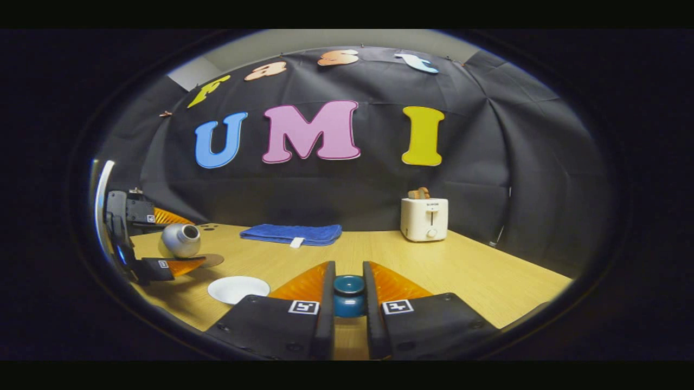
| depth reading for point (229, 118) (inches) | 21.6 |
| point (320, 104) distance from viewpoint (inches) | 22.3 |
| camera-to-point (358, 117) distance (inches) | 22.7 |
